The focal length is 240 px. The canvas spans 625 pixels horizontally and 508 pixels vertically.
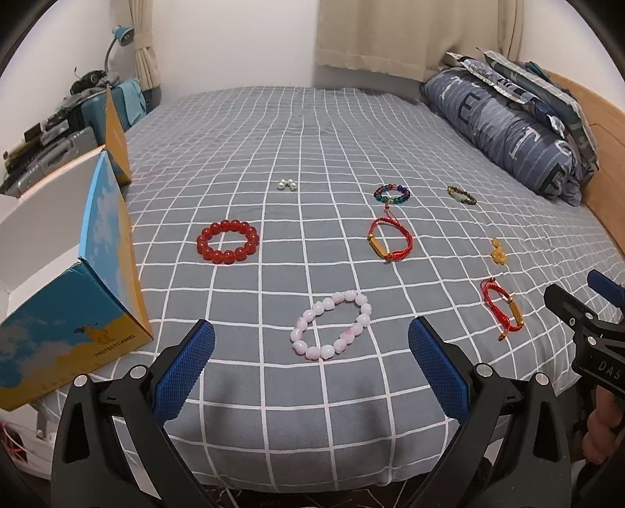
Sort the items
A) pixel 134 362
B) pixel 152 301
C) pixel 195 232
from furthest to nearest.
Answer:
1. pixel 195 232
2. pixel 152 301
3. pixel 134 362

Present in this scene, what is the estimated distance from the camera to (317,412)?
0.154m

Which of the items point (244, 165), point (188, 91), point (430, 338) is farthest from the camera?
point (188, 91)

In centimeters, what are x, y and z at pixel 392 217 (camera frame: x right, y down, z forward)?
(11.4, -5.6, 31.9)

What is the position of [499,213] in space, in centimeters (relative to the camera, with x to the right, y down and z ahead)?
(38.3, -8.9, 37.1)

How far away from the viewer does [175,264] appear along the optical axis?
0.242 meters

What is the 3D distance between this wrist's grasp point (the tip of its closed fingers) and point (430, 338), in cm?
6.6

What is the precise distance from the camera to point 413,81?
0.945 metres

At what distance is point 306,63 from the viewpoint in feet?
2.940

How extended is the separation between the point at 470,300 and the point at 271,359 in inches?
8.65

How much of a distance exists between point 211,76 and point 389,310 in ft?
4.289

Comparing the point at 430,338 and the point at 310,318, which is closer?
the point at 430,338

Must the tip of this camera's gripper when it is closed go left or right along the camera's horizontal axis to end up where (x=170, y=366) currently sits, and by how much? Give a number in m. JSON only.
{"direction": "left", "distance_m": 0.050}

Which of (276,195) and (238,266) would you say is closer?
(238,266)

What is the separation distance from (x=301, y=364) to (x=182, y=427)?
0.114m

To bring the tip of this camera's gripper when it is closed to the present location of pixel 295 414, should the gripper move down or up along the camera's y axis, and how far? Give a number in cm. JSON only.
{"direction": "down", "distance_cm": 8.3}

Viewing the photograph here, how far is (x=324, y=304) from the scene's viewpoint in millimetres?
223

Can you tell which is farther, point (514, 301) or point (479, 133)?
point (479, 133)

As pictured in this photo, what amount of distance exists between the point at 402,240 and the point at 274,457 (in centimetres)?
27.4

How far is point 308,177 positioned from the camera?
39.9 centimetres

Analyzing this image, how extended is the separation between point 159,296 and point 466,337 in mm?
313

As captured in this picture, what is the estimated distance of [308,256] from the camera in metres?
0.265

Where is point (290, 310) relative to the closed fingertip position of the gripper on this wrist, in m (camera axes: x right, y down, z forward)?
(-0.018, 0.015, 0.087)

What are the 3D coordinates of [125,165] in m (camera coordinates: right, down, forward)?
(-0.372, -0.184, 0.352)

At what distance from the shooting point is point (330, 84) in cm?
98.3

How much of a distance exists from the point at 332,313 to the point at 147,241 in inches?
9.88

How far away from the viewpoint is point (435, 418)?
0.467ft
